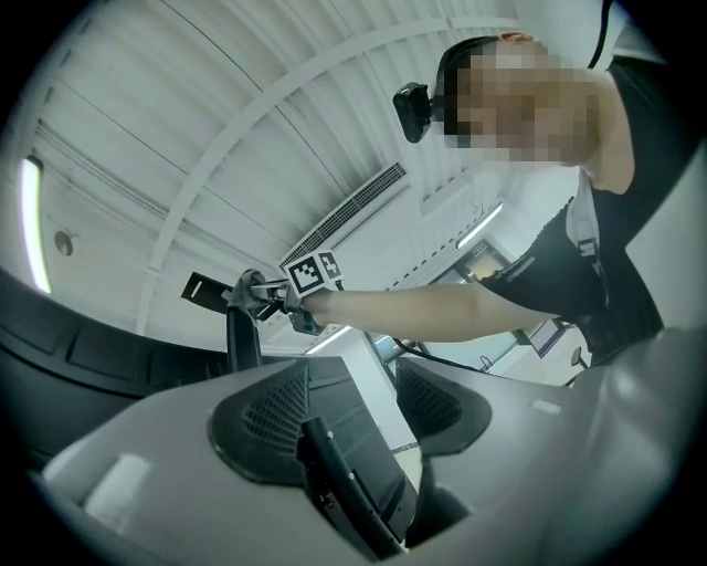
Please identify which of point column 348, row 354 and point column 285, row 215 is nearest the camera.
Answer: The closer one is point column 285, row 215.
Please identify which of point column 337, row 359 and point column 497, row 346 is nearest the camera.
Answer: The closer one is point column 337, row 359.
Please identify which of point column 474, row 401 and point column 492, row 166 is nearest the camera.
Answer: The closer one is point column 474, row 401.
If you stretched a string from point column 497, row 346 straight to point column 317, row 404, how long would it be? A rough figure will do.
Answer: About 3.8 m.
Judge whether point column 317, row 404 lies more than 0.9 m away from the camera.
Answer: no
